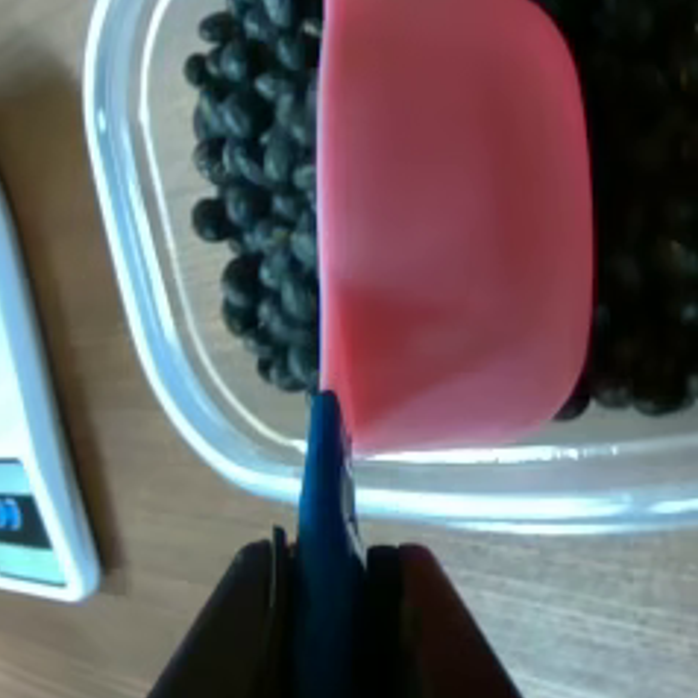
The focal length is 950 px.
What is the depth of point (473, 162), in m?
0.127
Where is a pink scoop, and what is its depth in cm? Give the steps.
Pixel: (453, 121)
Edge pixels: (321, 215), (590, 215)
Apparent size = 590 - 321 = 269 px
Physical size: about 3.7 cm
Depth = focal length * physical size / apparent size = 950 * 3.7 / 269 = 13.1 cm
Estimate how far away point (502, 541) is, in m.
0.240
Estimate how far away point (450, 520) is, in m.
0.154
